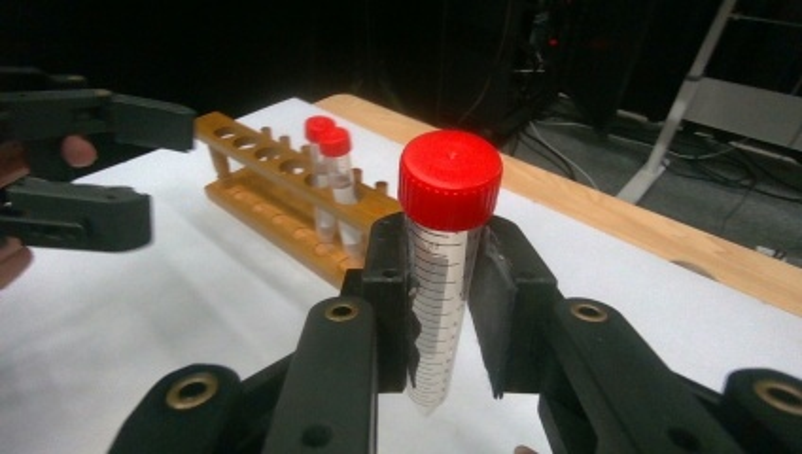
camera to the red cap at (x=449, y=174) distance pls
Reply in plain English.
Along the camera's viewing axis, the red cap at (x=449, y=174) is 6.8cm out.
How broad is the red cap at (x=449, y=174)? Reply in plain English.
The estimated width of the red cap at (x=449, y=174) is 1.7cm.
